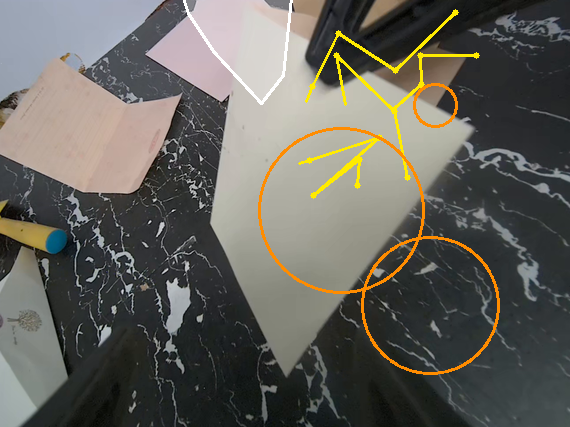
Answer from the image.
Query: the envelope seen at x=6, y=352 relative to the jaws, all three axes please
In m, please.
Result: Left by 0.190 m, down by 0.136 m, forward by 0.088 m.
